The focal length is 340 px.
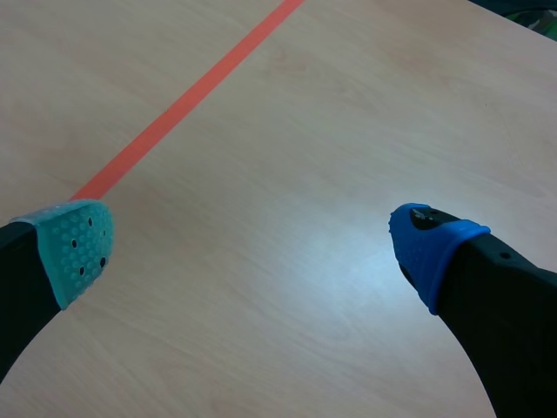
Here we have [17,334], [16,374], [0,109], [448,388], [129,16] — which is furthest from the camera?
[129,16]

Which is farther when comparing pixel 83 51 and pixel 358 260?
pixel 83 51

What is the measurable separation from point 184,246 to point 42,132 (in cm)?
18.0

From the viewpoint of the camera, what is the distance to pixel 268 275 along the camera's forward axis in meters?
0.29

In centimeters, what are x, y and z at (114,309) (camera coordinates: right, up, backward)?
(-13.3, -8.0, -26.5)

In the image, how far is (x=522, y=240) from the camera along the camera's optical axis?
1.131ft

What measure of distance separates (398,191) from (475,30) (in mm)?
310

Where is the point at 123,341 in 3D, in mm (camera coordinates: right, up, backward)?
(-122, -102, -257)

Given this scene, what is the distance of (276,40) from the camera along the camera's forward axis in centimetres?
41.5

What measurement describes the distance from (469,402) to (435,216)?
26.2 centimetres

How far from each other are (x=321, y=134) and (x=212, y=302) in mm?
204

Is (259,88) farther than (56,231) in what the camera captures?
Yes

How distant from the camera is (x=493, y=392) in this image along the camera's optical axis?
76 millimetres

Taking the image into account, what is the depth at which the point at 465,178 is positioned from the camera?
0.37m

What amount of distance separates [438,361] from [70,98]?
1.392 feet

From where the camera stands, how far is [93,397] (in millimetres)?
240

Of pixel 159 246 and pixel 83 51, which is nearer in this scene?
pixel 159 246

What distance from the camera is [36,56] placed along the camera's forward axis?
356 mm

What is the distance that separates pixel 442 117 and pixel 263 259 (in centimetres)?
27.5

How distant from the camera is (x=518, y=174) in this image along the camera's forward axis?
379 mm

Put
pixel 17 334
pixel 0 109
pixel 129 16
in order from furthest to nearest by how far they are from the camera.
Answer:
pixel 129 16 > pixel 0 109 > pixel 17 334

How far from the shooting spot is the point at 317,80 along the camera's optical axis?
396 millimetres

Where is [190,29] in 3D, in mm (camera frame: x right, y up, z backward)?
(-112, 213, -403)
